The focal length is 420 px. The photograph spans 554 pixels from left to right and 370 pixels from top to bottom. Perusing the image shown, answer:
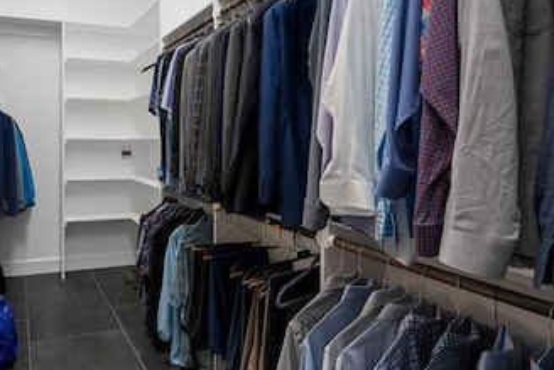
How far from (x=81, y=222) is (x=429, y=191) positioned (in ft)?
11.7

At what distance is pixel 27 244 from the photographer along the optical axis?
3589 mm

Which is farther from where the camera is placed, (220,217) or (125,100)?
(125,100)

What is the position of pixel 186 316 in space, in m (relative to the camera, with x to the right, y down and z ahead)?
(-0.48, 0.66, 2.20)

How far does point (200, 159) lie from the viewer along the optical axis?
5.68 ft

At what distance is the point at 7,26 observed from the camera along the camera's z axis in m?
3.24

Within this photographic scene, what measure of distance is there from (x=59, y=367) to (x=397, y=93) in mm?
2230

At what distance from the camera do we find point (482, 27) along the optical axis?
82cm

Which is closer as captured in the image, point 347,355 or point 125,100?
point 347,355

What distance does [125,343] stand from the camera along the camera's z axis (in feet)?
8.35

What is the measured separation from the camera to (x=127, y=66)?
3.91m

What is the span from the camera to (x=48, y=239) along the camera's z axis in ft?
12.1

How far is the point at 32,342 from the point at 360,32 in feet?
8.30

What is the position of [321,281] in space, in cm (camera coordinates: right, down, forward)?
(13, 32, 159)

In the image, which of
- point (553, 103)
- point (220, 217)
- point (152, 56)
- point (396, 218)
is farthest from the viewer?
point (152, 56)

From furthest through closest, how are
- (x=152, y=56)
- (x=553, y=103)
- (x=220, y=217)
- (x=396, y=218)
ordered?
(x=152, y=56), (x=220, y=217), (x=396, y=218), (x=553, y=103)

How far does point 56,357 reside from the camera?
7.54 feet

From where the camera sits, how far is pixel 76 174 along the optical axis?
370 centimetres

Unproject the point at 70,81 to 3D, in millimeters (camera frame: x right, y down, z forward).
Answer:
(-1988, -986, 3667)

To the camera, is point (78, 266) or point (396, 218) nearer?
point (396, 218)

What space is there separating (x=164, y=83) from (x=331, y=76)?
1554mm

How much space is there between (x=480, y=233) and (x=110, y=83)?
381 cm

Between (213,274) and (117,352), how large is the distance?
94cm
